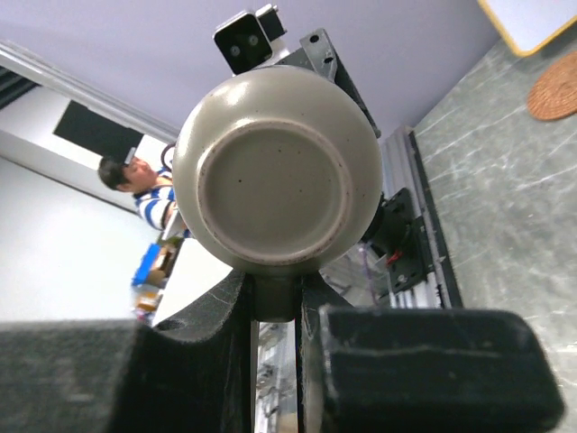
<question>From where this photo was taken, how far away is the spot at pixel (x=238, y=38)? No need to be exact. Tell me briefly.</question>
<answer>Roughly 300 mm.</answer>
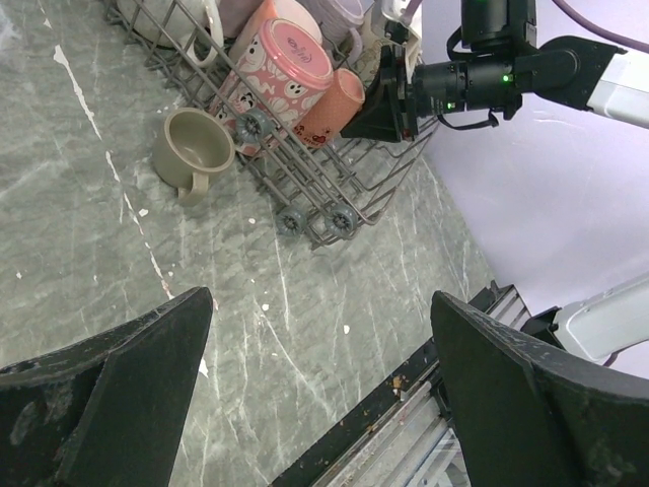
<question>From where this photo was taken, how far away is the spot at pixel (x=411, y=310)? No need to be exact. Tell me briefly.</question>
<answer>Roughly 541 mm.</answer>
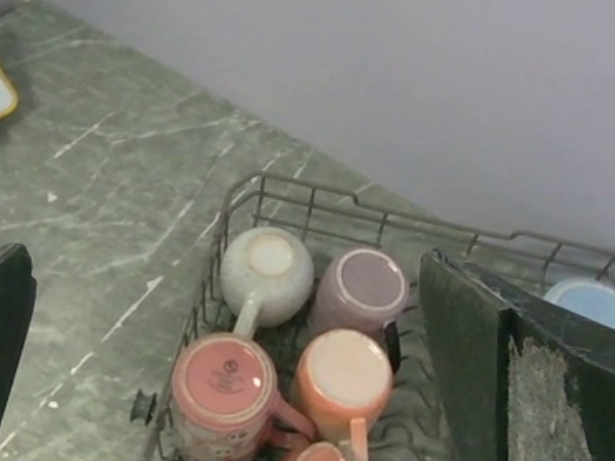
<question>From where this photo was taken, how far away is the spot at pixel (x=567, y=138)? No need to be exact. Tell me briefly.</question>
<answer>Roughly 649 mm.</answer>
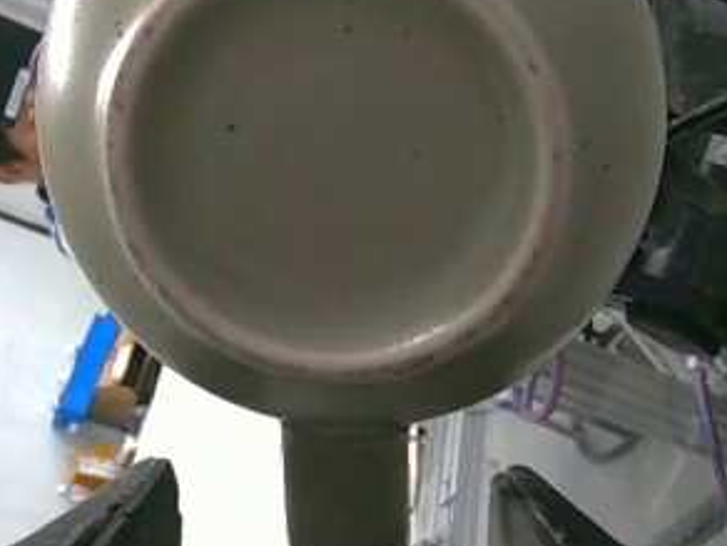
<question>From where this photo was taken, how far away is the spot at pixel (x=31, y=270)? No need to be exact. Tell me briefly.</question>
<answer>Roughly 3305 mm.</answer>
